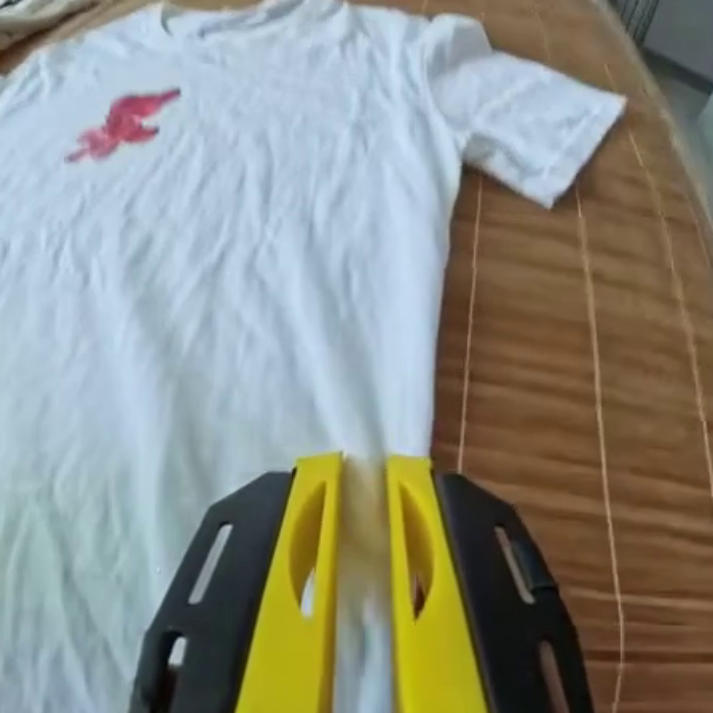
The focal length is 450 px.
Question: How far from the camera would you say the surface at (82, 528) is? No need to be exact. Spell it out.
Answer: fifteen centimetres

Question: Say the depth of the surface at (559, 482). No need to be exact. Spell it out.
Answer: seventeen centimetres

Question: the surface at (547, 351) vs the surface at (685, 225), which is further away
Answer: the surface at (685, 225)

Question: Estimate how far from the lens the surface at (189, 244) is. No need to be exact. Spell it out.
Answer: twenty-four centimetres

Question: Compare the depth of the surface at (622, 289) and the surface at (335, 94). Which is farther?
Answer: the surface at (335, 94)

Question: How far apart are the surface at (335, 94) and the surface at (685, 225) in real space, point to point? No need to be exact. Spell it out.
Answer: twenty-seven centimetres

